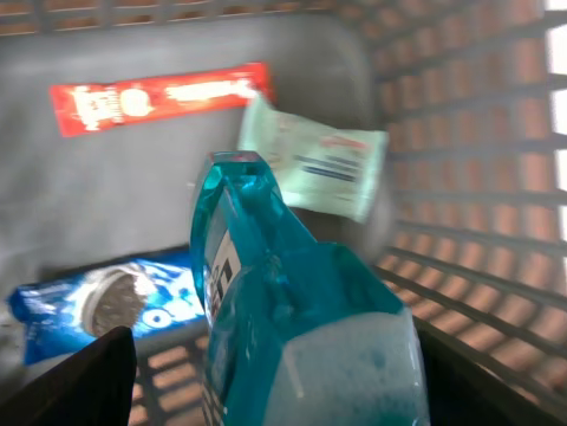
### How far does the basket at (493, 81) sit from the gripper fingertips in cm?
roughly 25.5 cm

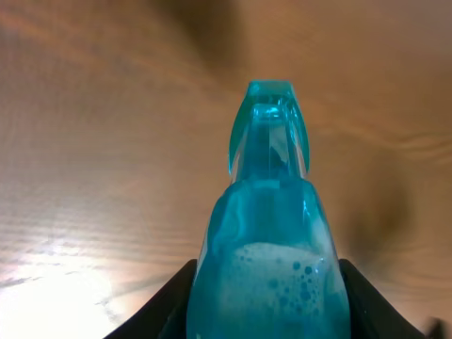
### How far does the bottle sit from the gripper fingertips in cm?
roughly 2.7 cm

